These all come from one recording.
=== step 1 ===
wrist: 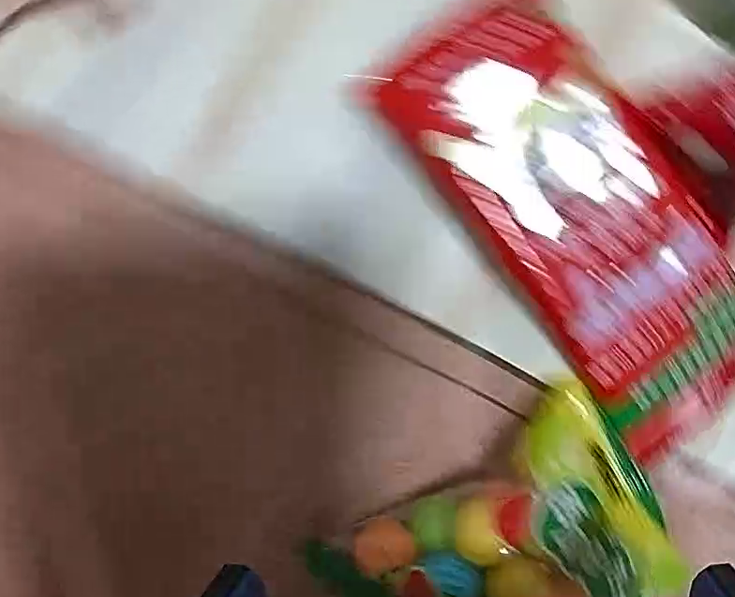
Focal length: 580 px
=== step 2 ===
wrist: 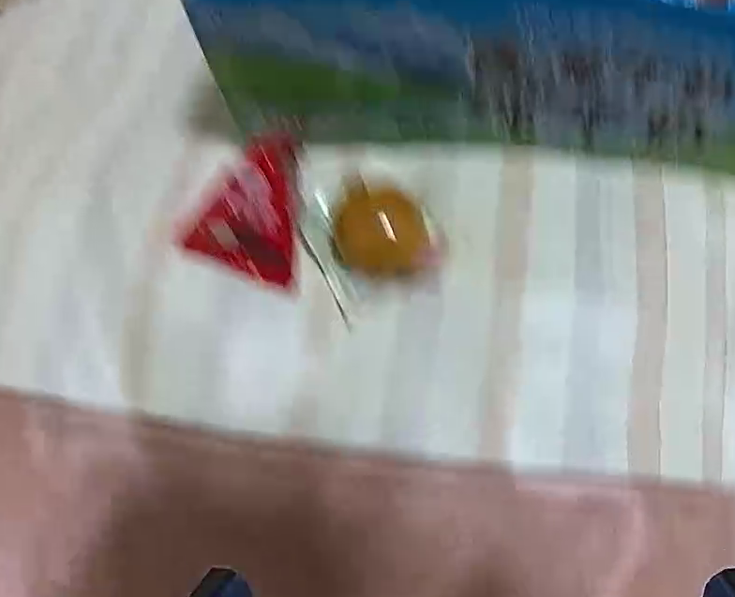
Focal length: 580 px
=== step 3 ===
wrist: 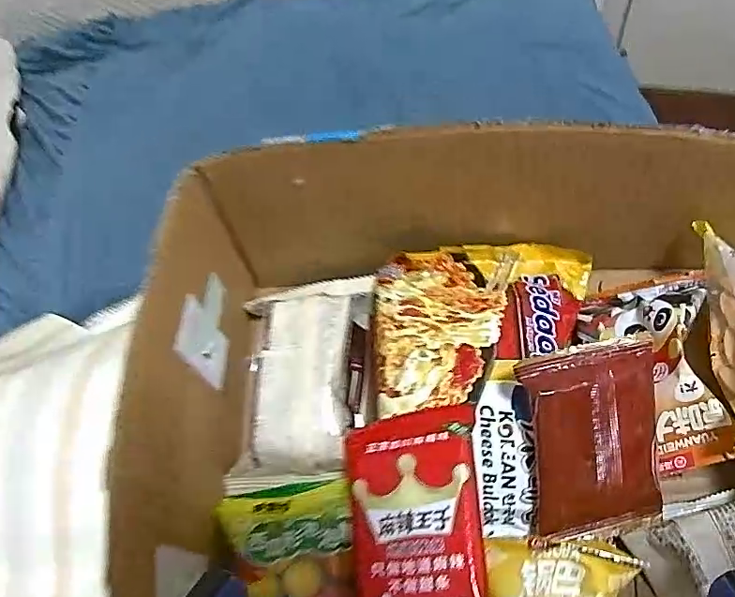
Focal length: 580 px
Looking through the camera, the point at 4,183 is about 88.8 cm away.
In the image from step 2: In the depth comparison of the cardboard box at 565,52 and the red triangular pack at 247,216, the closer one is the cardboard box.
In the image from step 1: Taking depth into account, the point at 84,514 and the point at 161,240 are 7.8 cm apart.
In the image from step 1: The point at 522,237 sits 14.6 cm from the camera.
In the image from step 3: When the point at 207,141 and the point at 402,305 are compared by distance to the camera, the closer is the point at 402,305.
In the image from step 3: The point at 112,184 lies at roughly 88.2 cm from the camera.
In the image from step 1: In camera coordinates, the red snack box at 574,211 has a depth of 14.7 cm.
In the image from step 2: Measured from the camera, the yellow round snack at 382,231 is 23.5 cm away.
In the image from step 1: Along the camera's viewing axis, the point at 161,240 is 15.3 cm out.
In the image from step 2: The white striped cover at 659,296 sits 22.6 cm from the camera.
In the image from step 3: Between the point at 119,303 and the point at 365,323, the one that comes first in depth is the point at 365,323.
